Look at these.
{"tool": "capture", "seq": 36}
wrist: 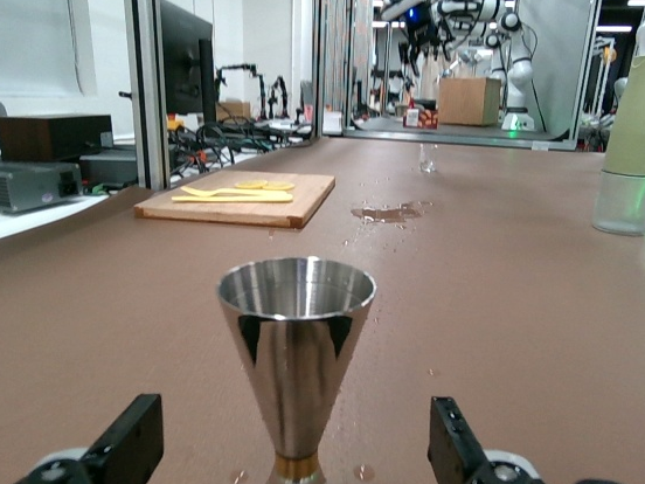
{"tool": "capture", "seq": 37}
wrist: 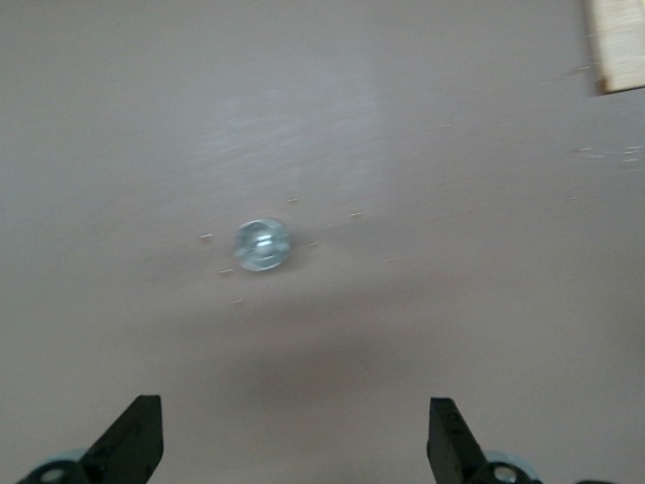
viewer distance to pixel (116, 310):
54.6 centimeters
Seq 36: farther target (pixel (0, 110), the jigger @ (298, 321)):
Pixel (0, 110)
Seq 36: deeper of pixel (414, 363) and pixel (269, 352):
Pixel (414, 363)
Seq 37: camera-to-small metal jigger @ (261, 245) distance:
54.8 centimeters
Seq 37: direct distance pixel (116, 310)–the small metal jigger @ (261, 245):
19.1 centimeters
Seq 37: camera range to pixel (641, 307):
58.3 centimeters
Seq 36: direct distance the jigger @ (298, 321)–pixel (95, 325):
26.8 centimeters
